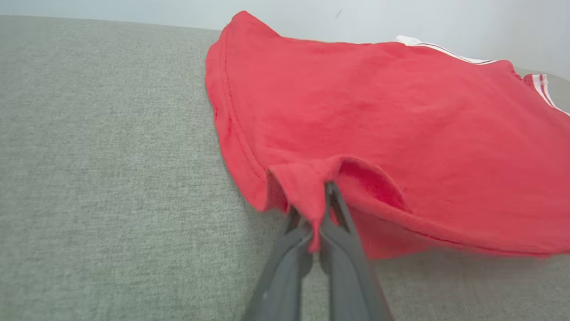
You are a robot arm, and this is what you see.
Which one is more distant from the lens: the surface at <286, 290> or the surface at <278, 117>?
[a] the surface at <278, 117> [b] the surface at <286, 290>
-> [a]
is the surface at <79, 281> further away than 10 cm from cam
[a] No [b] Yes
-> [b]
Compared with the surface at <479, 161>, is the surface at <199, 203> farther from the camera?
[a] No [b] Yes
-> [a]
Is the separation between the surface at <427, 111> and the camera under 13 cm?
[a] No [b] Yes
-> [a]
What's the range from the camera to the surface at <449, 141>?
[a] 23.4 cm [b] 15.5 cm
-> [a]
